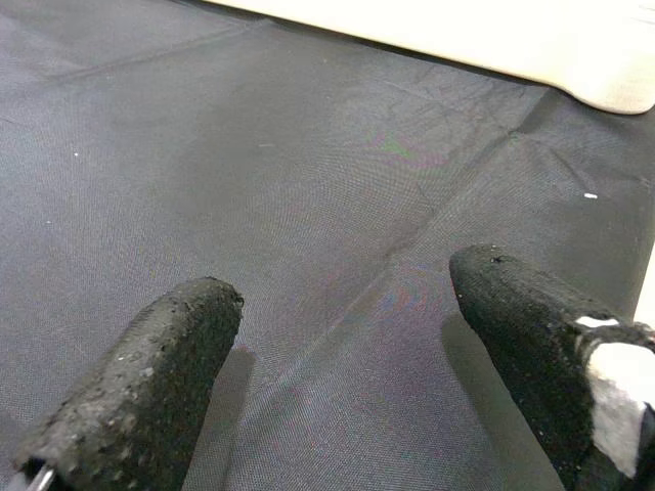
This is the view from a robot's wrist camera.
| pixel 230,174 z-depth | 7.2 inches. |
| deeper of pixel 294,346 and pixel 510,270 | Pixel 294,346. |
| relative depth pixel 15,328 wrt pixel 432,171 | -2.6 inches. |
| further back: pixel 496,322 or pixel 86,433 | Pixel 496,322. |
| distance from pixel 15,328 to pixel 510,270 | 5.6 inches. |
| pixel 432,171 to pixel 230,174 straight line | 3.6 inches. |
